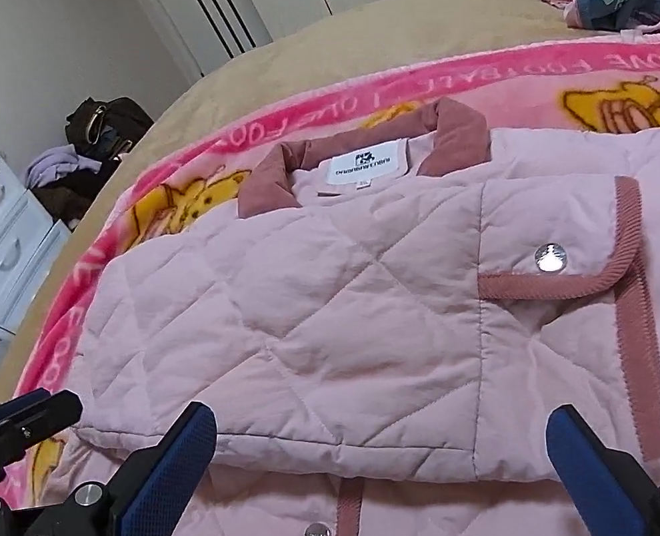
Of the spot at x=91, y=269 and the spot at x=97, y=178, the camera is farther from the spot at x=97, y=178.
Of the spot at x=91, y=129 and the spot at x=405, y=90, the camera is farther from the spot at x=91, y=129.
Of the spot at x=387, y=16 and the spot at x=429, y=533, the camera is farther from the spot at x=387, y=16.
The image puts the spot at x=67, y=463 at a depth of 271 mm.
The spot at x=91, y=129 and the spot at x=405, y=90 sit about 1937 mm from each other.
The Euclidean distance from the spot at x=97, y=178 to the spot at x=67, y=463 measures 1572 mm.
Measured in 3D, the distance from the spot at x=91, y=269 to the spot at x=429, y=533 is 561 mm.
